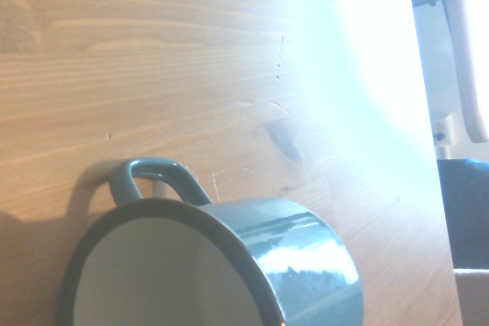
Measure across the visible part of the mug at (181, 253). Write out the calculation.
Physical size ~ 10.1 cm
Opposite edges: (74, 253), (348, 253)
Apparent size = 348 - 74 = 274 px
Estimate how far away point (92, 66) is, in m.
0.218
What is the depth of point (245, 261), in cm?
14.9
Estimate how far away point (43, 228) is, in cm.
19.2
